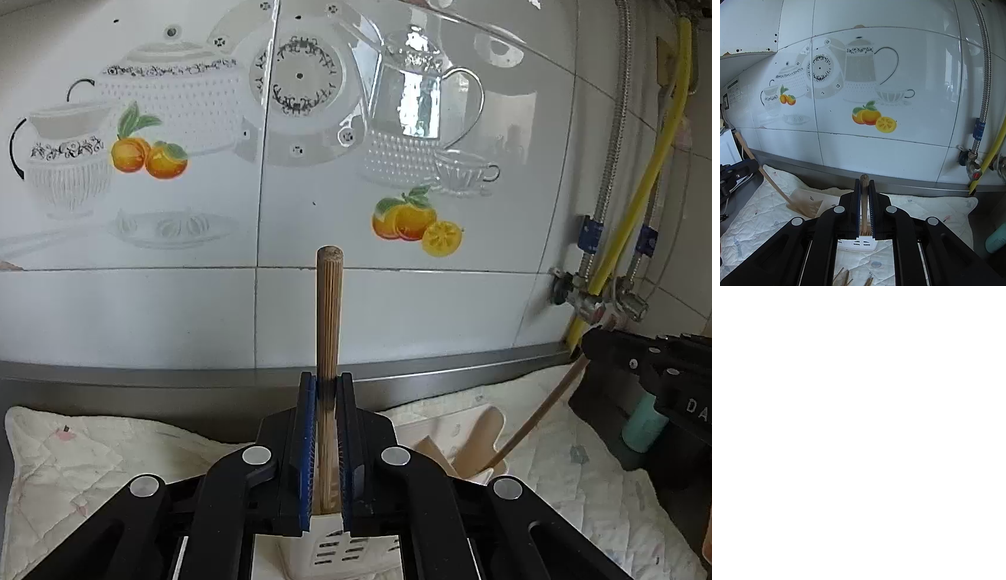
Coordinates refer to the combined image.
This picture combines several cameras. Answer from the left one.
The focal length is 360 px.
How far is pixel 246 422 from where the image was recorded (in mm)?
346

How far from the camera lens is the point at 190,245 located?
11.06 inches

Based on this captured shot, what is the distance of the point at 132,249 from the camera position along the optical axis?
265 millimetres

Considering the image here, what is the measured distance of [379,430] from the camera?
0.294 feet

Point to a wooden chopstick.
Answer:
(329, 324)

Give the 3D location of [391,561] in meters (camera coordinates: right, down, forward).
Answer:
(0.037, 0.243, 0.260)

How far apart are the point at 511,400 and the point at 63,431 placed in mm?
547

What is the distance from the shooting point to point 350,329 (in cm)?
36.6

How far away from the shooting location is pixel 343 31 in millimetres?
241

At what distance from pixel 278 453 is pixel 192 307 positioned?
0.26 m

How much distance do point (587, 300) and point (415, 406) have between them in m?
0.25

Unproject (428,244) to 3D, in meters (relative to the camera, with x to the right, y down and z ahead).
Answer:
(0.070, -0.044, 0.351)

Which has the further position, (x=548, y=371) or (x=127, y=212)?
(x=548, y=371)

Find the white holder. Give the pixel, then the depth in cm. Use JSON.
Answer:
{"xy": [324, 552], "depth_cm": 21.6}

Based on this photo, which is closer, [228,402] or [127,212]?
[127,212]

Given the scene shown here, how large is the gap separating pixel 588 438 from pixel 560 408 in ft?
0.24

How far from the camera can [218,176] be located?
26.5 cm

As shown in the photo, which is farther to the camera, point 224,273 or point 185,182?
point 224,273

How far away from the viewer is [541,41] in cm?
28.7
